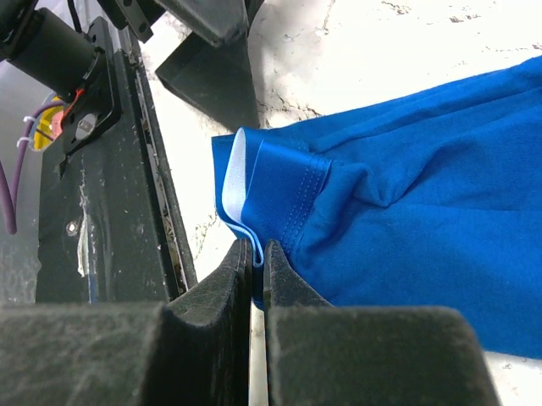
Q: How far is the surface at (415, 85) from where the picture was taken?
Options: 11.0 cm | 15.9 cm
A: 15.9 cm
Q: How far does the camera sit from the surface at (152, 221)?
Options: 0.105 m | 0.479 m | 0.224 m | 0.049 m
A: 0.224 m
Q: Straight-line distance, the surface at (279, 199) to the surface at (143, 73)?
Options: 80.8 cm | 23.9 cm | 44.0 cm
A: 23.9 cm
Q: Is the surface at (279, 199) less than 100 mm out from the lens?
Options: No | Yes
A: No
